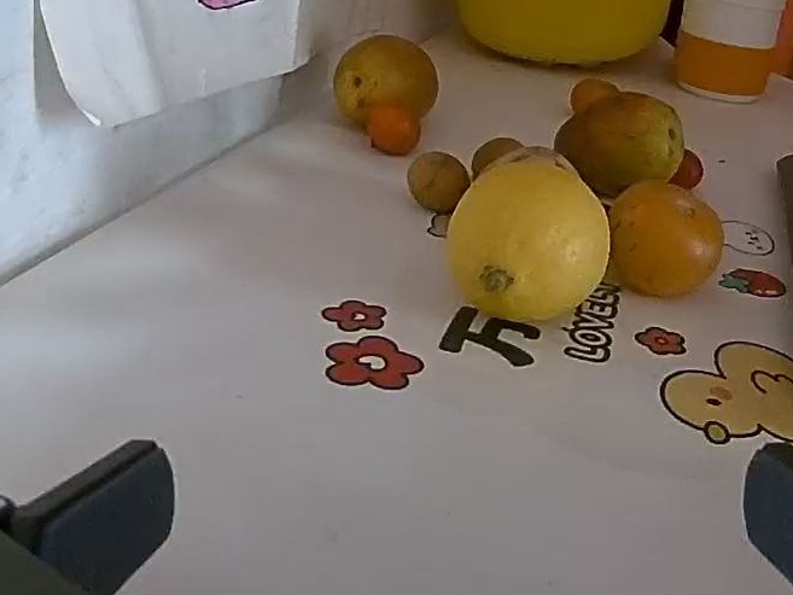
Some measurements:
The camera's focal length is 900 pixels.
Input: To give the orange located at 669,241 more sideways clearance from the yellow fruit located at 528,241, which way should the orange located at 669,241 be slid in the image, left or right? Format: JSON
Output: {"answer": "right"}
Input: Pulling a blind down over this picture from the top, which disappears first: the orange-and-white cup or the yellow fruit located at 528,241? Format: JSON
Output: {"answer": "the orange-and-white cup"}
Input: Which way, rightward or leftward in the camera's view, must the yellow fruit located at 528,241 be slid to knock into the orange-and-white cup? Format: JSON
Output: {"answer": "rightward"}
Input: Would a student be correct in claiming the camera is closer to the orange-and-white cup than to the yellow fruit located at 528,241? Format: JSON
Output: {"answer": "no"}
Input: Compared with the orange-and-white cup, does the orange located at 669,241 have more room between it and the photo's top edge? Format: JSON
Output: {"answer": "yes"}
